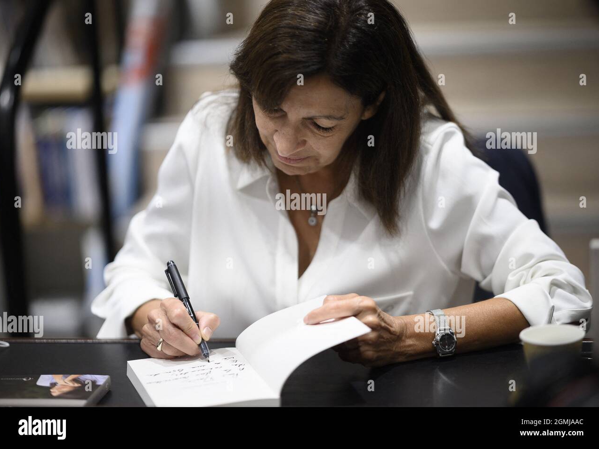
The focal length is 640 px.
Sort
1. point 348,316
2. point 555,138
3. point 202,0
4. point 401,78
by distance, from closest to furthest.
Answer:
point 348,316
point 401,78
point 555,138
point 202,0

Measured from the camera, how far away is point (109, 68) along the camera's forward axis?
8.98ft

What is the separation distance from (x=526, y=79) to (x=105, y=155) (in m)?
1.63

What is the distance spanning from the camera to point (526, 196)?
61.5 inches

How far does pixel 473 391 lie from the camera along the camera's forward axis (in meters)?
0.88

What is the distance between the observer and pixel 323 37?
1.04 meters

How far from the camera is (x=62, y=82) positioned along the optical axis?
250 centimetres

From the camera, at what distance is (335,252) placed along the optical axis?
4.20 ft

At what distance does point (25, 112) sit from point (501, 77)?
1812mm

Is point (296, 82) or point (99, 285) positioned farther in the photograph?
point (99, 285)

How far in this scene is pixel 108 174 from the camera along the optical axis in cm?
253

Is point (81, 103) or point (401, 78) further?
point (81, 103)

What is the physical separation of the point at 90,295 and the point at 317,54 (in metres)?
1.98

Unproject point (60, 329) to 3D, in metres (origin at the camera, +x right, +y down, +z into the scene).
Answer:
(-0.97, 0.43, 2.63)

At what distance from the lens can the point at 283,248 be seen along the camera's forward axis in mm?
1295

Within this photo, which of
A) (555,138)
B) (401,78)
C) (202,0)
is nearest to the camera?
(401,78)

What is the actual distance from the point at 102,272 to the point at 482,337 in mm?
1929

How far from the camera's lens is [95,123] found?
97.6 inches

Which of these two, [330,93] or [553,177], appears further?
[553,177]

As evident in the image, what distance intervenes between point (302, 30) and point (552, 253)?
594 mm

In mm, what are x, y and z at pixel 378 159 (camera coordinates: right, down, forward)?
(152, -125, 1245)

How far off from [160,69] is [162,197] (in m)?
1.34

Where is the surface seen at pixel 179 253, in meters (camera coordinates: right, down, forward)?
(-0.26, 0.06, 1.39)
